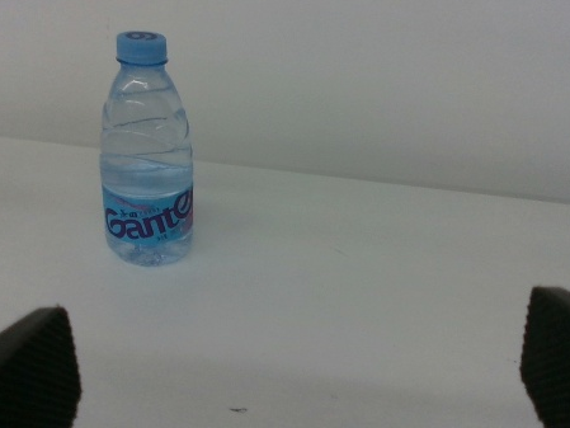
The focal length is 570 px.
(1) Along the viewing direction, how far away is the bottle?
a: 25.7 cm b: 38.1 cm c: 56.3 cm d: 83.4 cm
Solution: b: 38.1 cm
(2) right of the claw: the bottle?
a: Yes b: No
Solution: b: No
